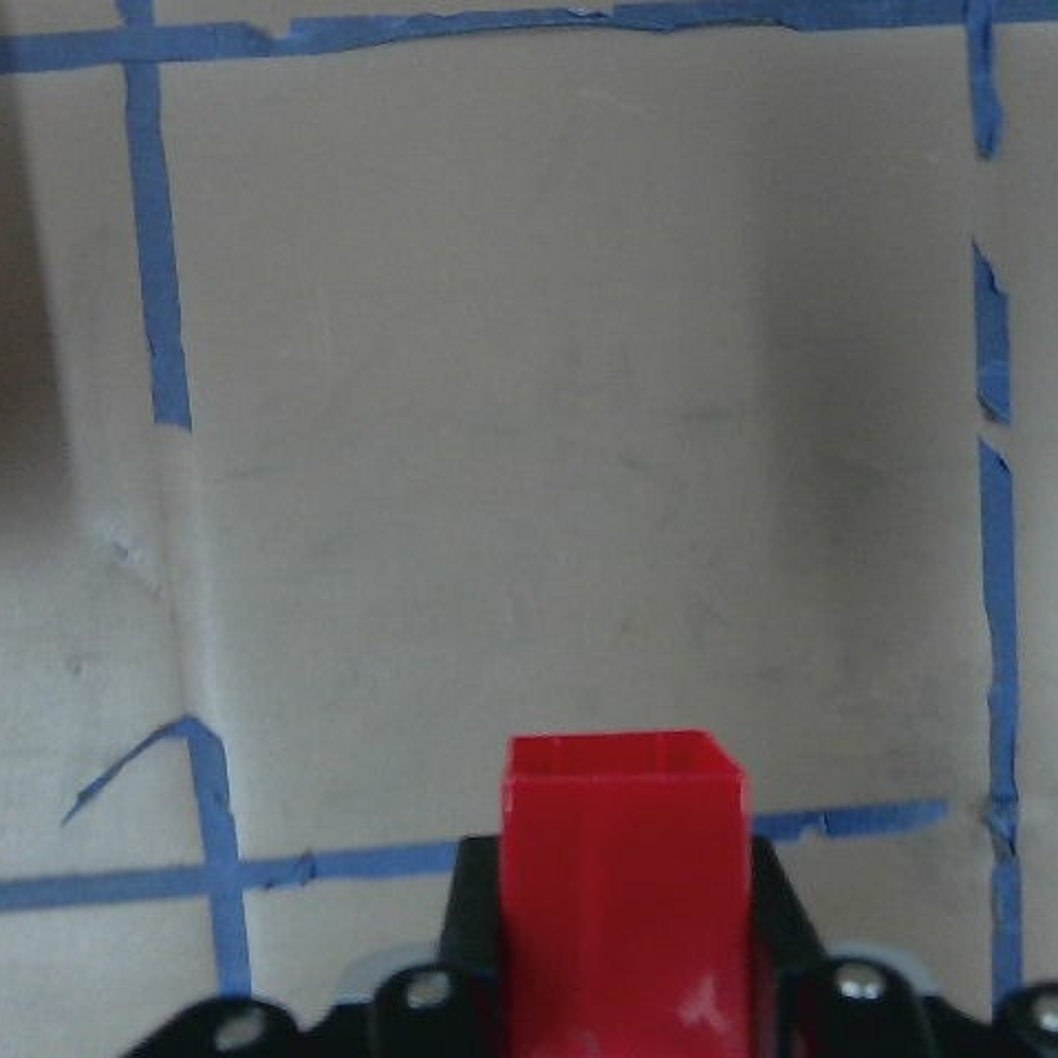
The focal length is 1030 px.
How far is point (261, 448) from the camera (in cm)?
29.1
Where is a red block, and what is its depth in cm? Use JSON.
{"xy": [624, 847], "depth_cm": 13.2}
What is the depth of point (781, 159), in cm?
29.2
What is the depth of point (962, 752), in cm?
31.2
